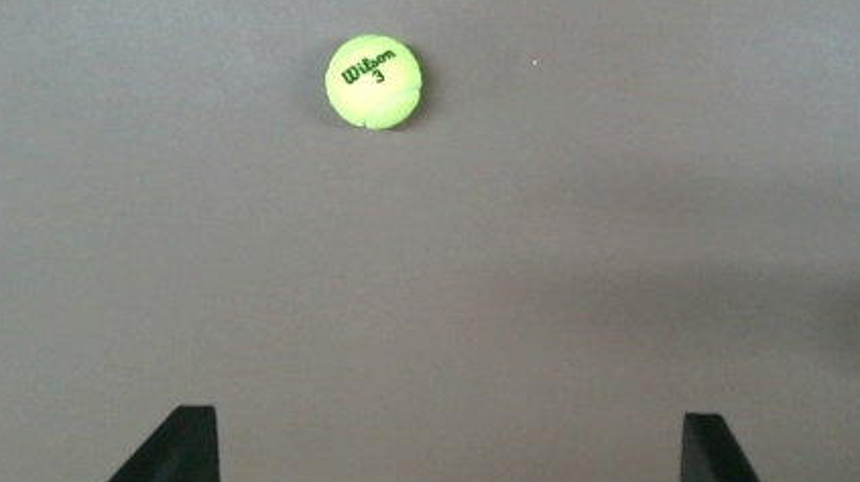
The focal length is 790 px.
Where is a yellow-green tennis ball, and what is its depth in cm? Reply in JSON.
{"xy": [375, 74], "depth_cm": 55.3}
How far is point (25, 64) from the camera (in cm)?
60.0
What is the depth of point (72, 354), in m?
0.621
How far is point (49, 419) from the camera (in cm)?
62.5
